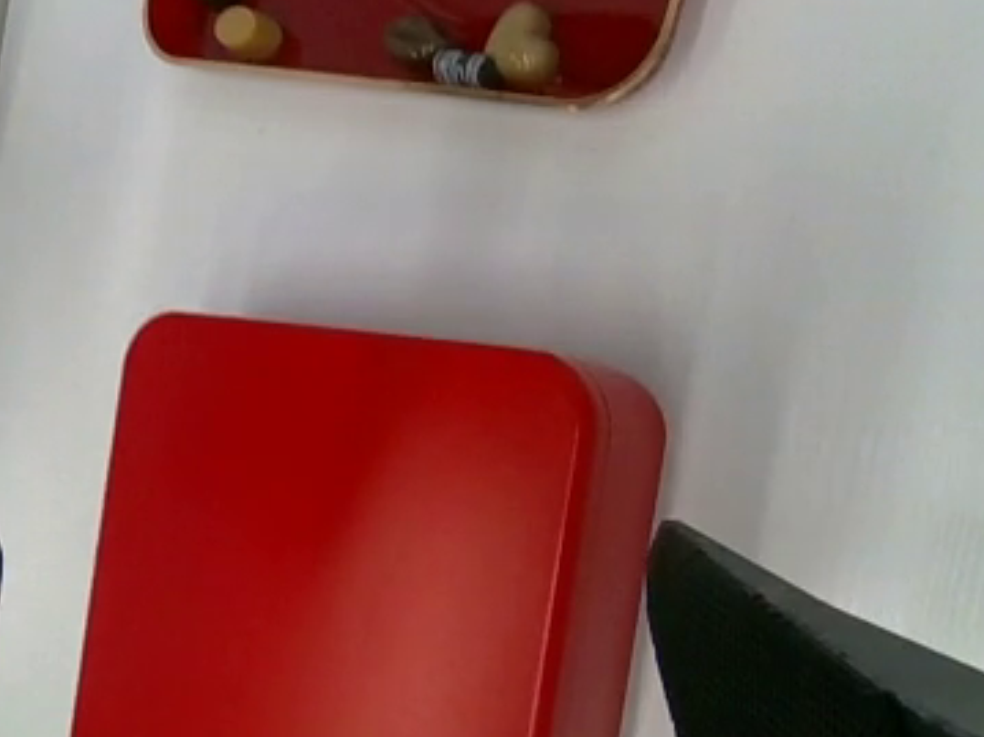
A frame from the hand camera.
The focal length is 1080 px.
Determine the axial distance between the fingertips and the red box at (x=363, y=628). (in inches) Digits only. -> 3.0
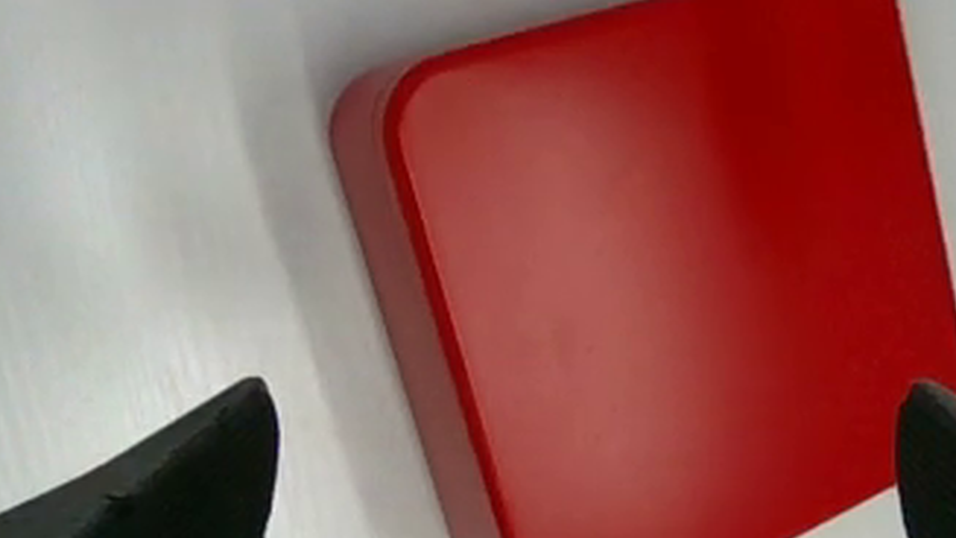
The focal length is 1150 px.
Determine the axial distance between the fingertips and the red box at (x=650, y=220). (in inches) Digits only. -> 5.9
